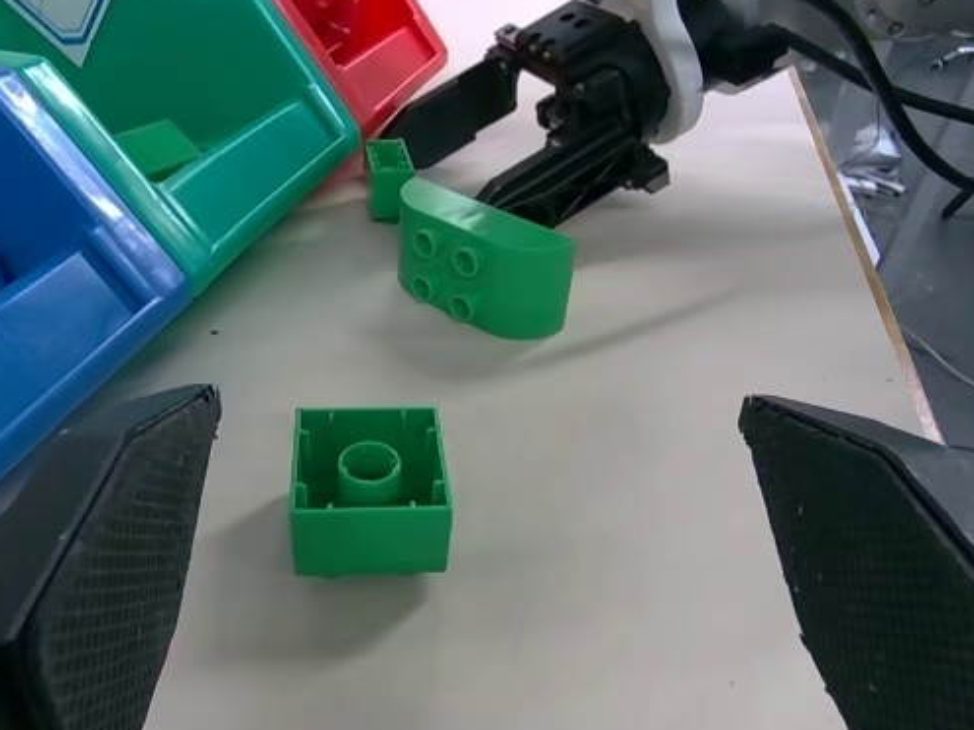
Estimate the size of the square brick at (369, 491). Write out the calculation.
Real size ≈ 3.5 cm
Edge pixels: (368, 410), (372, 573)
Size in pixels = √((372 - 368)² + (573 - 410)²) = 163 px
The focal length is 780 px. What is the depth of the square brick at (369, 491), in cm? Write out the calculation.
Distance = focal length · real size / size in pixels = 780 · 3.5 / 163 = 16.7 cm
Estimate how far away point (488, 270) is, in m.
0.227
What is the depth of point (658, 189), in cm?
30.0
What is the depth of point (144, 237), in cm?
19.0
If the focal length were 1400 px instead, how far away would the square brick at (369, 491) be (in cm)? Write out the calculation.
Distance = focal length · real size / size in pixels = 1400 · 3.5 / 163 = 30.1 cm
